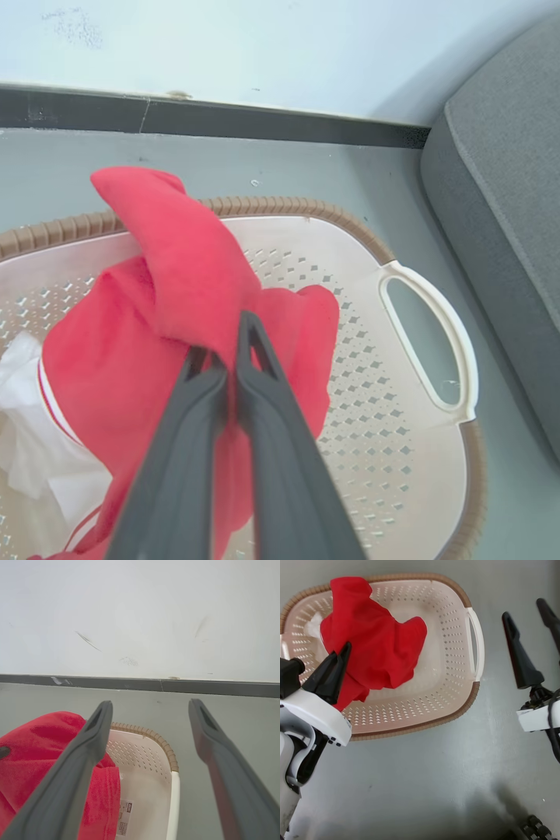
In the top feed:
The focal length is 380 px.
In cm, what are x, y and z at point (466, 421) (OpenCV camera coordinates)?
(11.0, 8.4, 23.9)

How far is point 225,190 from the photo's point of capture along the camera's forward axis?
39.7 centimetres

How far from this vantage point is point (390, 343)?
0.883ft

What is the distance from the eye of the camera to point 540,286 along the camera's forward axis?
1.420 feet

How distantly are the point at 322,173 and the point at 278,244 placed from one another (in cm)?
26.0

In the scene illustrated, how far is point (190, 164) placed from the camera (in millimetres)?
383

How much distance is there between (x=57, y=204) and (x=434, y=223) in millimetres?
492

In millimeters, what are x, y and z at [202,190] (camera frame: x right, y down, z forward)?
(-80, -90, 380)

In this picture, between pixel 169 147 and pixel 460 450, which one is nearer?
pixel 460 450

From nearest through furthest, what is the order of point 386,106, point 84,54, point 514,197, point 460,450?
point 460,450 → point 84,54 → point 514,197 → point 386,106

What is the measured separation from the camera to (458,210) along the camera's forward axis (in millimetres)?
501

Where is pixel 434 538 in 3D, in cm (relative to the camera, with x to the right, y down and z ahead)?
(8.5, 14.5, 22.2)

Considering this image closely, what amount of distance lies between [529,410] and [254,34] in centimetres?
55.6

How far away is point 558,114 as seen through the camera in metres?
0.385

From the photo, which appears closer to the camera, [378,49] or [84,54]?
[84,54]

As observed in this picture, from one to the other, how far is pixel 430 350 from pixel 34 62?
49.6 cm

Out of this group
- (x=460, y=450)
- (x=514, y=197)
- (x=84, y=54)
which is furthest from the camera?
(x=514, y=197)

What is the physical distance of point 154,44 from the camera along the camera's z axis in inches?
11.48

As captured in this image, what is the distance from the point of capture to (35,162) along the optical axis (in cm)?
29.7

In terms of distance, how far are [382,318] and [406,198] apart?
0.345m

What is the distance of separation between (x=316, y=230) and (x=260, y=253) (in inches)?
1.60

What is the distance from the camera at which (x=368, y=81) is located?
44.6cm
